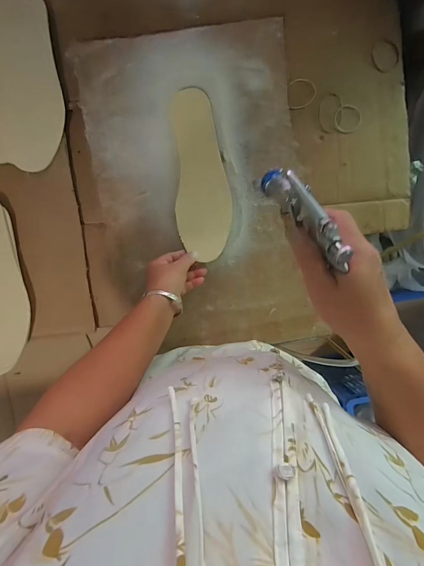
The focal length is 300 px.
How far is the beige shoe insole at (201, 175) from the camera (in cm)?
52.3
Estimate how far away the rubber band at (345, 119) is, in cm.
54.7
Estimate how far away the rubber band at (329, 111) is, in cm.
54.6
